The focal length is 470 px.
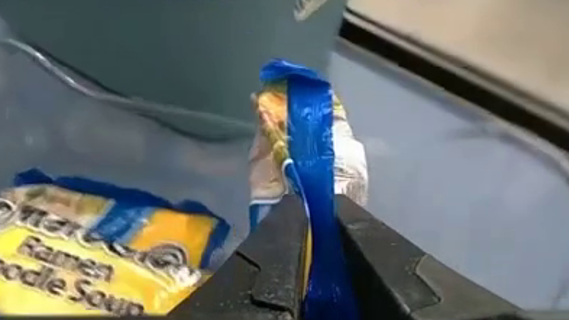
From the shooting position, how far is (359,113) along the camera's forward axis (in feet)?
1.05

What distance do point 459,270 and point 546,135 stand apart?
0.406 ft

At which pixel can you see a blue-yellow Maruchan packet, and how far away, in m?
(309,171), 0.112 m

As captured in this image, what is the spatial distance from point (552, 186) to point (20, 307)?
286mm

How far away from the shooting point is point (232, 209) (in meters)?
0.27

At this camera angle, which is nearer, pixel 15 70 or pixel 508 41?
pixel 15 70

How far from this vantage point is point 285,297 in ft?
0.21

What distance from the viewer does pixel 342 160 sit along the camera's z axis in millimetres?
122

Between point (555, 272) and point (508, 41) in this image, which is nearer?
point (555, 272)

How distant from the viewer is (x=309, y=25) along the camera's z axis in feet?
0.89

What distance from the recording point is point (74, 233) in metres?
0.18

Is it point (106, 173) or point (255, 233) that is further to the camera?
point (106, 173)

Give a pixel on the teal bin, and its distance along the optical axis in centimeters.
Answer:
(252, 12), 21.5 centimeters

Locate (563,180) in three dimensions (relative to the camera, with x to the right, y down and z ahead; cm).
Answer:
(17.3, 1.2, 29.3)

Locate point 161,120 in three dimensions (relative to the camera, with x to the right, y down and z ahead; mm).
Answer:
(-78, -25, 300)

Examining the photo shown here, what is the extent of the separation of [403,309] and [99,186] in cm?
20.5

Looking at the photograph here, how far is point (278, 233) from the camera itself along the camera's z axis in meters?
0.09

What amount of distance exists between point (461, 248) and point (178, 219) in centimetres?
15.2

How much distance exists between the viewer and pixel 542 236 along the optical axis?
0.876 ft
